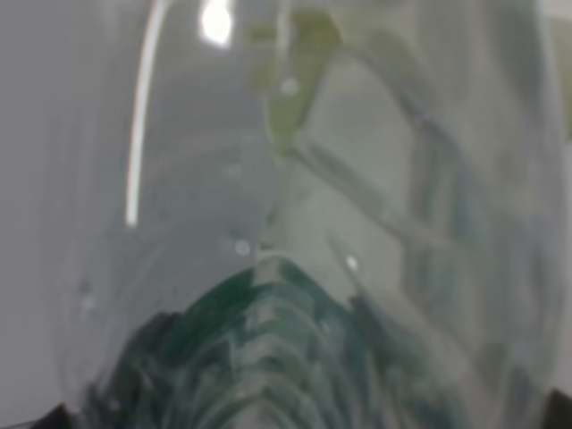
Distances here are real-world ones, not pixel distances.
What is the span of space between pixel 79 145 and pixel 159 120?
0.136ft

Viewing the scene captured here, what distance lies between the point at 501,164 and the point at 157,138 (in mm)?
171

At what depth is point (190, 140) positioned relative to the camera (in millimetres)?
277

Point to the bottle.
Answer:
(286, 268)

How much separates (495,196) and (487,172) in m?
0.012

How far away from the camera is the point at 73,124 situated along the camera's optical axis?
0.898ft

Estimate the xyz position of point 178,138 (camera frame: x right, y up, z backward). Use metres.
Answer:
(-0.055, 0.037, -0.277)

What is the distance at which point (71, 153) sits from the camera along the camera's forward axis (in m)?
0.274

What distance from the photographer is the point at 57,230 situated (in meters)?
0.271

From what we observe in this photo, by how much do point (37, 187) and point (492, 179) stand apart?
8.79 inches

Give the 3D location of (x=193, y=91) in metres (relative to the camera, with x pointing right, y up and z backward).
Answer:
(-0.047, 0.061, -0.280)

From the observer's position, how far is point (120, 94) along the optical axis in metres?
0.278

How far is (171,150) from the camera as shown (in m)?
0.276

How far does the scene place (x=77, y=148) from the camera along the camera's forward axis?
0.274 m

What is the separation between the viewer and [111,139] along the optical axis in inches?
10.86
